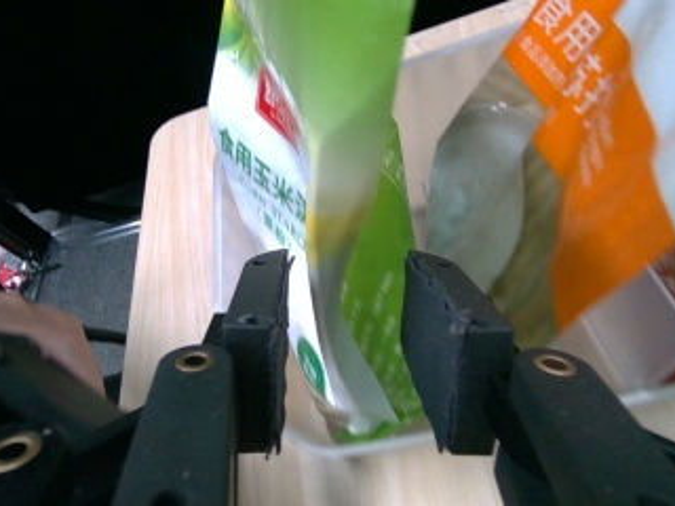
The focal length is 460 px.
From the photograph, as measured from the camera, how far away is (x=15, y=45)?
0.784m

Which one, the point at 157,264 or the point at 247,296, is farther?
the point at 157,264

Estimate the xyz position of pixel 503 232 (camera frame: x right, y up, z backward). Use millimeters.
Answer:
(57, 7, -164)

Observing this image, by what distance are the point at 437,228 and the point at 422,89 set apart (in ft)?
0.211

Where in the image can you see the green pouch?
[319,135]

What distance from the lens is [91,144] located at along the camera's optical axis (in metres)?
0.986

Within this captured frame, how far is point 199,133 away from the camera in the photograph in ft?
1.201

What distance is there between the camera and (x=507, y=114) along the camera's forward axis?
7.17 inches

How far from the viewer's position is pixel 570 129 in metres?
0.142

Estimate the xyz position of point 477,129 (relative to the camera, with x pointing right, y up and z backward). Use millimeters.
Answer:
(57, 51, -194)

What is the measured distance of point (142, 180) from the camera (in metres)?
1.088

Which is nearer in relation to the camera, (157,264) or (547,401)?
(547,401)

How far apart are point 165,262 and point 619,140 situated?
266mm

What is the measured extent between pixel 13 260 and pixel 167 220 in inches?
49.45

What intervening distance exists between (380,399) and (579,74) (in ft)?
0.390

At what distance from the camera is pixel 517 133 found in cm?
17.5

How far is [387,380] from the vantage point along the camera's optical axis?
0.157 m

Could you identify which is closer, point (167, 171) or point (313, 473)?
point (313, 473)
